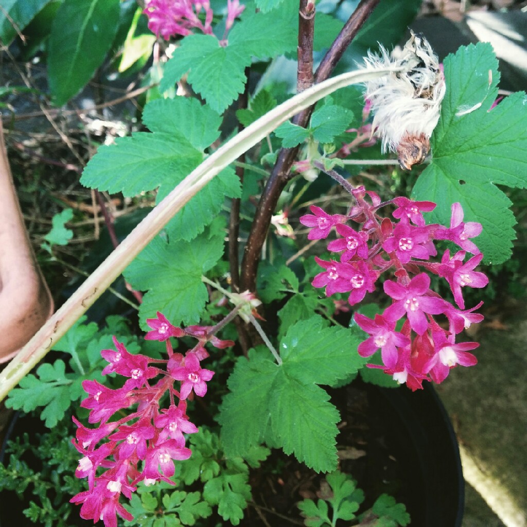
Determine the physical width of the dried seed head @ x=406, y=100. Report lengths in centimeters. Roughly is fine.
About 2 centimeters across.
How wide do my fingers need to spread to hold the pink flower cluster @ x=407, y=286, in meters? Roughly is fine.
Probably around 0.05 meters.
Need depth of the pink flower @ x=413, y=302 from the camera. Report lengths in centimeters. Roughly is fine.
About 16 centimeters.
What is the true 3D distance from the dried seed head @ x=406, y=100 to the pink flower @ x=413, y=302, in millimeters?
Just about 53 millimeters.
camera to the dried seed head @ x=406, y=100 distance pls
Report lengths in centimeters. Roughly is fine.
Maybe 17 centimeters.
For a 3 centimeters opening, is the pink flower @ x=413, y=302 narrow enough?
yes
